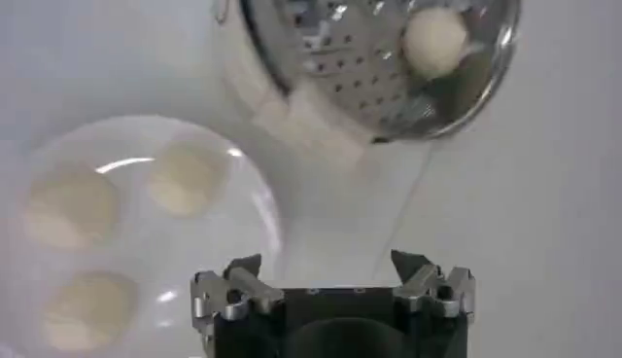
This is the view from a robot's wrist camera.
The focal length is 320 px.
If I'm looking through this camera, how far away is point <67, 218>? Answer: around 33.9 cm
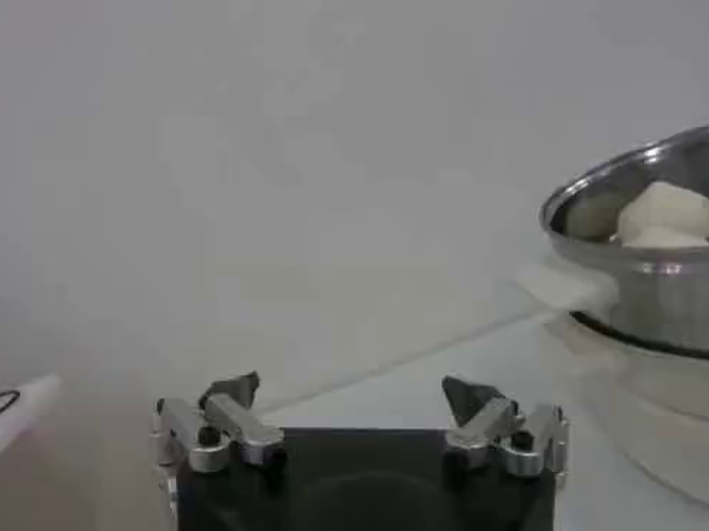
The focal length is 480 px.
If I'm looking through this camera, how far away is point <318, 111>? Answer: around 60.5 cm
